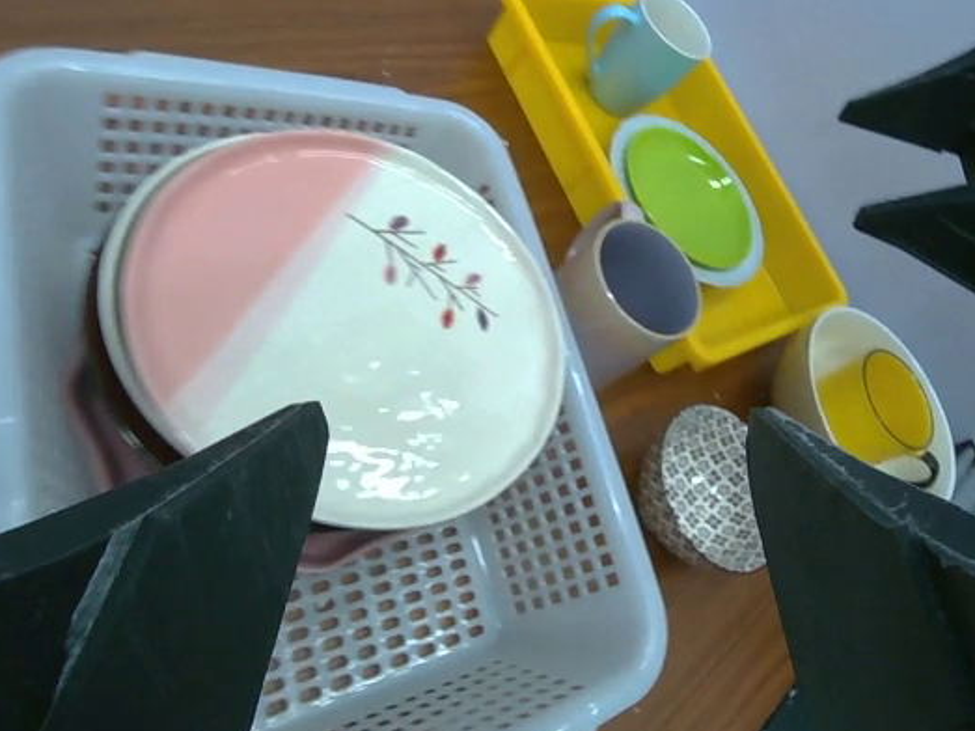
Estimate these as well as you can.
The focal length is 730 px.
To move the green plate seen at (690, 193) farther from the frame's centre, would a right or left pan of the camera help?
left
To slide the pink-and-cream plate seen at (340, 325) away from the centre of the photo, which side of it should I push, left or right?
right
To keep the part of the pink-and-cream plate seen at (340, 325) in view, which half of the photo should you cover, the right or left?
right
